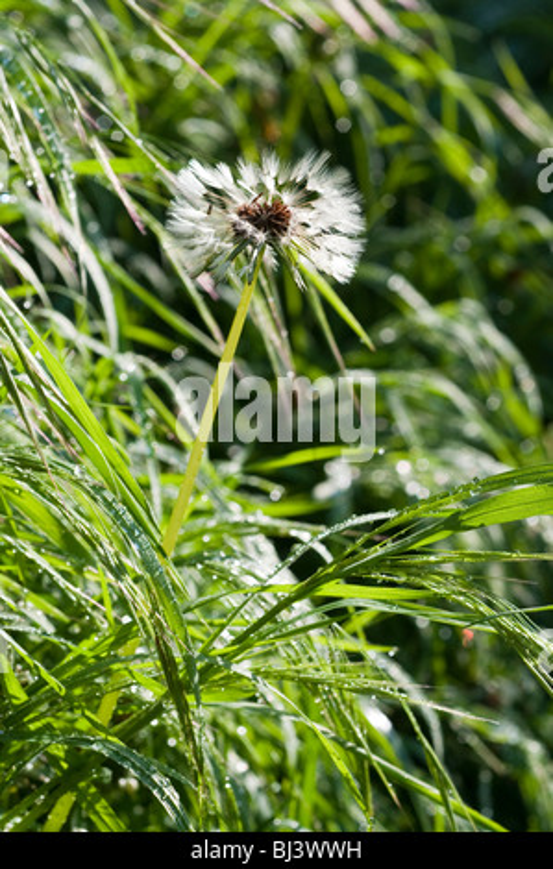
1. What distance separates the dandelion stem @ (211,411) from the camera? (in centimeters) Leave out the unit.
36.1
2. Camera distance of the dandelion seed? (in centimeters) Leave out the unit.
35.7
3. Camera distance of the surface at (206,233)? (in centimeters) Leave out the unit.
36.8
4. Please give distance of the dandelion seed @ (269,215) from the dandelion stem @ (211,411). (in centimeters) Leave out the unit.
4.3
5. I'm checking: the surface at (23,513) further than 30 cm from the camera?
yes
